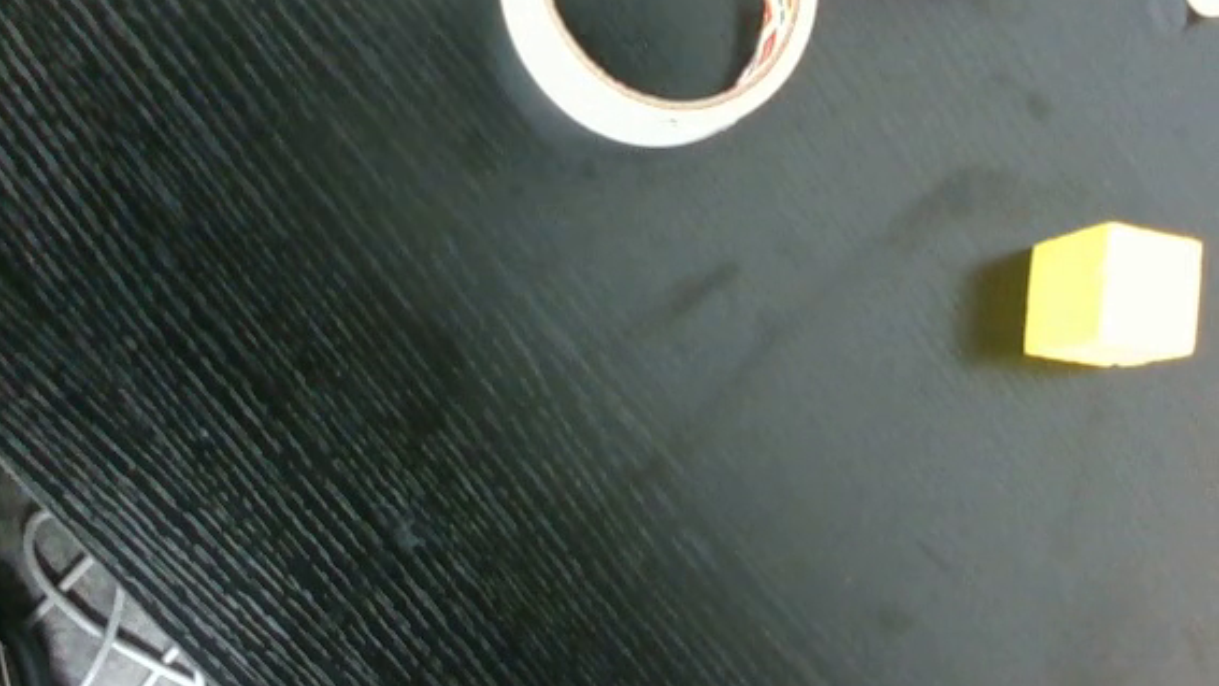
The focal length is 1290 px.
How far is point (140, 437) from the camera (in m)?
0.347
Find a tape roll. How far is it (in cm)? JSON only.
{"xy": [656, 29], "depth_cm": 40.4}
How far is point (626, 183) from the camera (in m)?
0.396
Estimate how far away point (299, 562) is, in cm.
35.9
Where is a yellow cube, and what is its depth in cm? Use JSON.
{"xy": [1116, 293], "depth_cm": 40.8}
